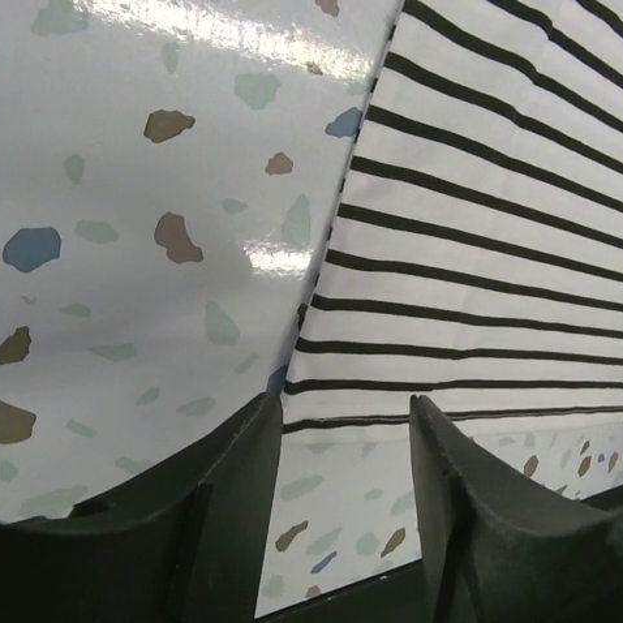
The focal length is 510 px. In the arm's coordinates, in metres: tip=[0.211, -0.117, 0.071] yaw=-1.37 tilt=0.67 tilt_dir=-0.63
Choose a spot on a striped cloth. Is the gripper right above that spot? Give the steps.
Striped cloth: at (555, 224)
Where the gripper would land: (267, 324)
Offset right in the image: about 0.160 m
Offset up in the image: about 0.022 m
Image right, in the arm's axes = (cos(yaw), sin(yaw)) = (cos(-1.37), sin(-1.37)) = (0.199, -0.980)
Image up, in the arm's axes = (-sin(yaw), cos(yaw)) = (0.980, 0.199)
Move = offset right * image right + offset up * image up = 0.160 * (0.199, -0.980) + 0.022 * (0.980, 0.199) = (0.053, -0.152) m
Target = tip + move = (0.211, -0.117) + (0.053, -0.152) = (0.264, -0.269) m
Distance to move = sqrt(0.053^2 + (-0.152)^2) = 0.161 m
Lined up (within 0.02 m)? 0.161 >= 0.02, so no
